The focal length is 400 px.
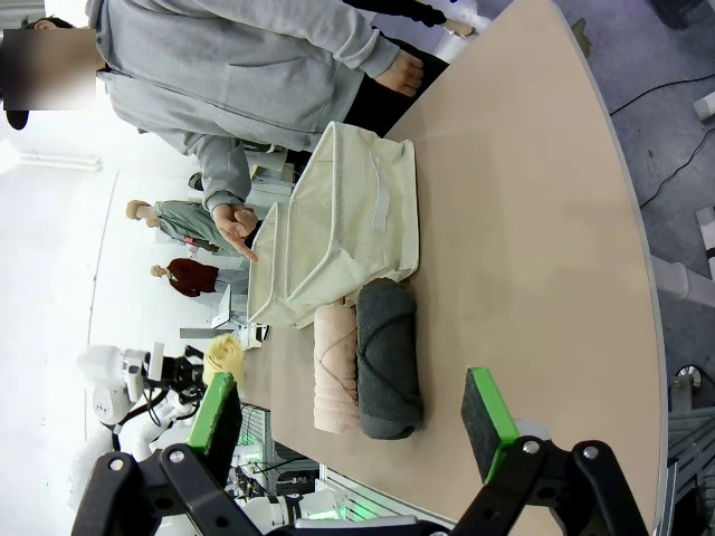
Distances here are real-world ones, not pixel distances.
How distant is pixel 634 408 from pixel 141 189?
5971 mm

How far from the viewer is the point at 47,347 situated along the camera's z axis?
3853mm

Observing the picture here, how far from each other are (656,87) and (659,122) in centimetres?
12.7

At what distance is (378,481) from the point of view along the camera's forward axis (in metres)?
0.58

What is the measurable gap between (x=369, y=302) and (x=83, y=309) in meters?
5.07

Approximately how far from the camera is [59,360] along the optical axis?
3898 mm

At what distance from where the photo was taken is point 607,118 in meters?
0.30

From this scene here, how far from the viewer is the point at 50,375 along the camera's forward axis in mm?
3773

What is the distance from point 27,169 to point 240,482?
520.8 centimetres

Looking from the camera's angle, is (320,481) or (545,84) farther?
(320,481)

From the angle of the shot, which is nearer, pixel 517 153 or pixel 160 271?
pixel 517 153

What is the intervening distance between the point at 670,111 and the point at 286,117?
1.13 metres

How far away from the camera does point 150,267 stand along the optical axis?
487.0 centimetres

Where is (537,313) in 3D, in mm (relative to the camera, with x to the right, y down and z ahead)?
(168, 35, 354)

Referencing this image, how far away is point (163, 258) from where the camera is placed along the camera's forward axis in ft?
16.42

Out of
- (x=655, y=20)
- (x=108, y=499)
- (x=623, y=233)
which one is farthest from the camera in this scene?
(x=655, y=20)

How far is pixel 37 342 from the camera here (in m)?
3.80

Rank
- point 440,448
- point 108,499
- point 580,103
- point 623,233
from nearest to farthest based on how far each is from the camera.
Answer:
point 108,499
point 623,233
point 580,103
point 440,448

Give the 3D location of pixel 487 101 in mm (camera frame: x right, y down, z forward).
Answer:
(159, -215, 450)

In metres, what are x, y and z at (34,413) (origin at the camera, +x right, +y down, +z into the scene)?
(-3.858, 1.638, 3.508)

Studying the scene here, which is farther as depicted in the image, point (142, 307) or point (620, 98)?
point (142, 307)

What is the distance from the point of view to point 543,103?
36.5 cm

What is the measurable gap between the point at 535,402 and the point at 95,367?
838 millimetres
